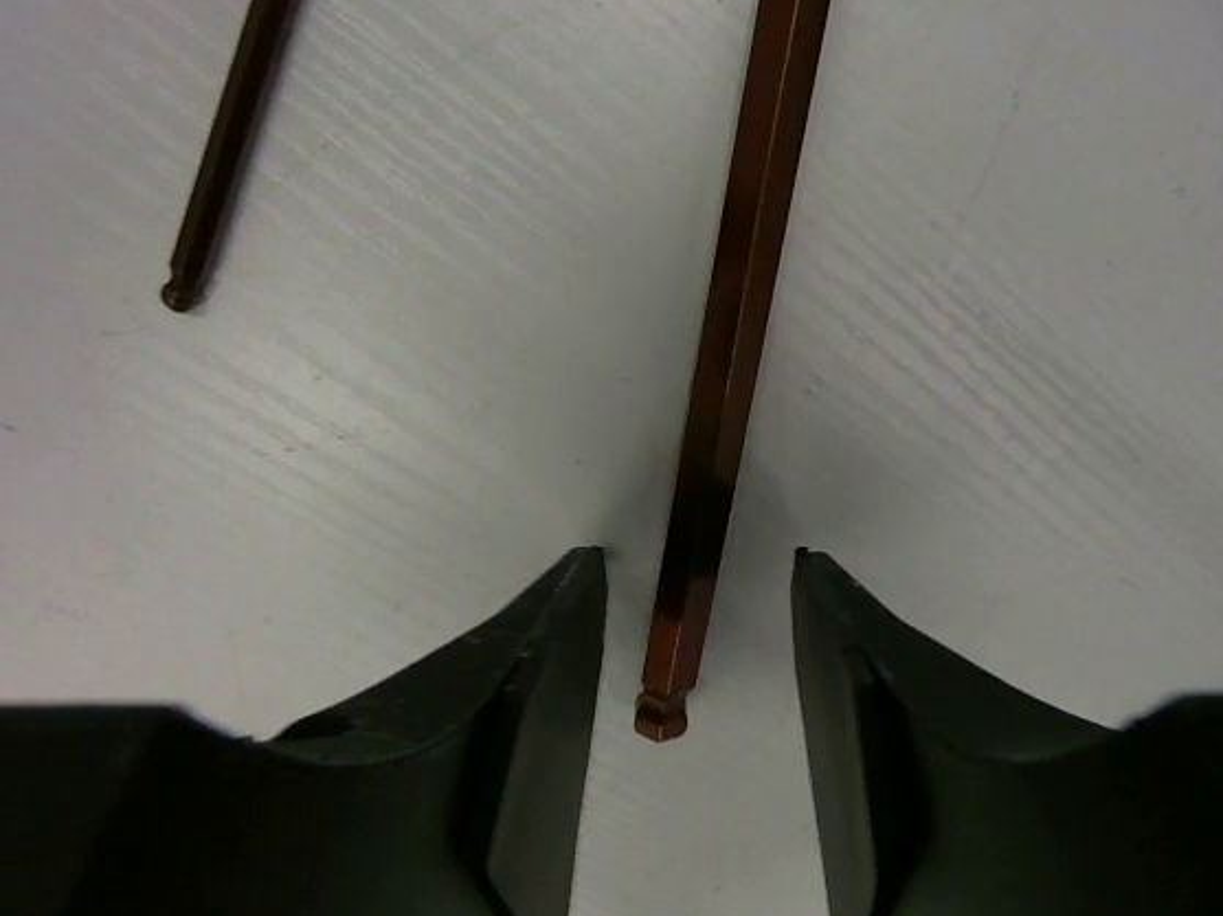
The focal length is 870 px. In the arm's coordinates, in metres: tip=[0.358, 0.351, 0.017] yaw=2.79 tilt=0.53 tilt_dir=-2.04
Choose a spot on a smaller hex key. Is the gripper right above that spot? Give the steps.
Smaller hex key: pixel (203, 253)
Spot straight below the gripper: (694, 564)
Offset right in the picture: about -0.074 m
Offset up in the picture: about 0.054 m
Picture right, in the arm's axes = (cos(yaw), sin(yaw)) = (cos(2.79), sin(2.79)) = (-0.939, 0.344)
Picture up, in the arm's axes = (-sin(yaw), cos(yaw)) = (-0.344, -0.939)
Move = offset right * picture right + offset up * picture up = -0.074 * (-0.939, 0.344) + 0.054 * (-0.344, -0.939) = (0.051, -0.076) m
Target = tip + move = (0.358, 0.351) + (0.051, -0.076) = (0.409, 0.275) m
Distance to move = sqrt(0.051^2 + (-0.076)^2) = 0.092 m
Lined up (within 0.02 m)? 0.092 >= 0.02, so no
